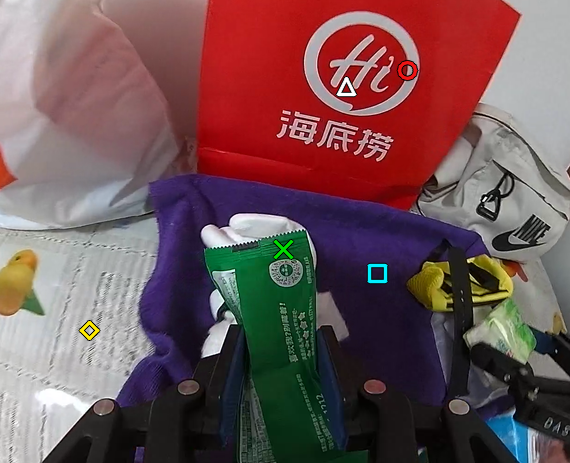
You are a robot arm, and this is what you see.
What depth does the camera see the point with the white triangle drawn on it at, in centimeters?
18.7 cm.

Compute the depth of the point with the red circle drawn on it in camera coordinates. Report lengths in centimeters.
17.2 cm.

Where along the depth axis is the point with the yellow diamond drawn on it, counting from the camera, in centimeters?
16.0 cm.

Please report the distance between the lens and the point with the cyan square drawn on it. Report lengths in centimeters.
25.3 cm.

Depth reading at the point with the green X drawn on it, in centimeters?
11.7 cm.

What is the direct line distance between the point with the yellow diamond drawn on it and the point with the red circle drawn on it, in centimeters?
30.0 cm.

